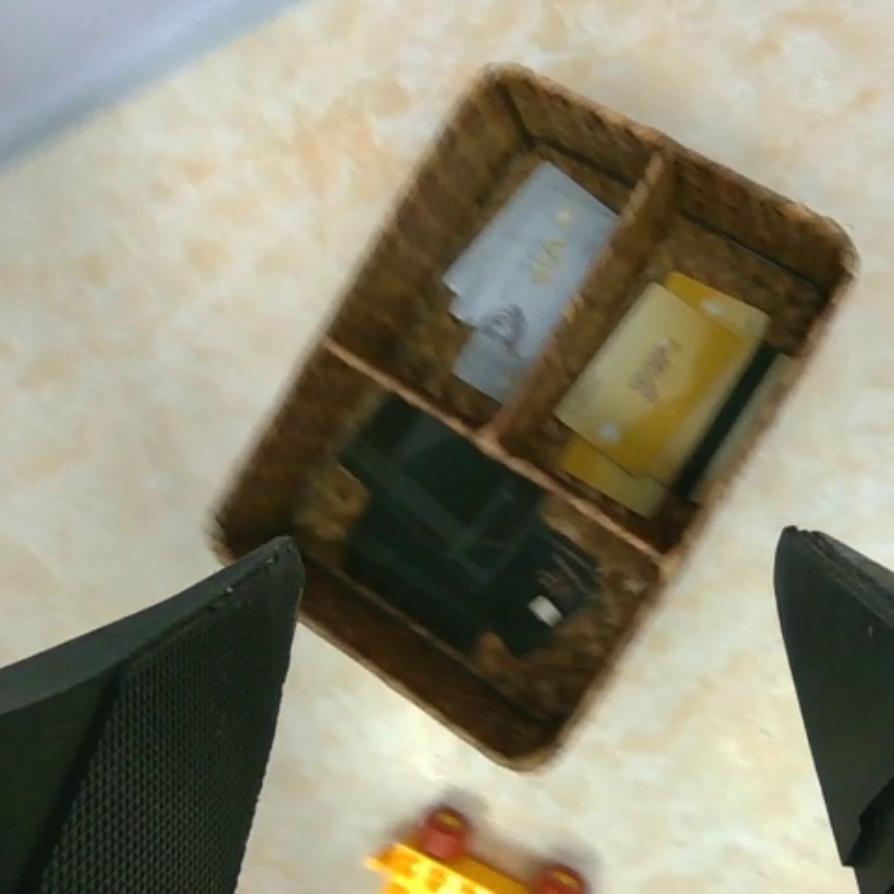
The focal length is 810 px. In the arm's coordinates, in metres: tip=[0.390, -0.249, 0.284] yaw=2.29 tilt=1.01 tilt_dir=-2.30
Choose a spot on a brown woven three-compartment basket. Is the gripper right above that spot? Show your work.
Brown woven three-compartment basket: pixel (714, 228)
Where the gripper would land: (632, 553)
Offset right in the image ≈ 0.037 m
Offset up in the image ≈ 0.163 m
Image right, in the arm's axes = (cos(yaw), sin(yaw)) = (cos(2.29), sin(2.29)) = (-0.659, 0.752)
Image up, in the arm's axes = (-sin(yaw), cos(yaw)) = (-0.752, -0.659)
Move = offset right * image right + offset up * image up = 0.037 * (-0.659, 0.752) + 0.163 * (-0.752, -0.659) = (-0.147, -0.080) m
New position = tip + move = (0.390, -0.249) + (-0.147, -0.080) = (0.243, -0.329) m
Length of the move = sqrt((-0.147)^2 + (-0.080)^2) = 0.167 m
Lined up (within 0.02 m)? 0.167 >= 0.02, so no
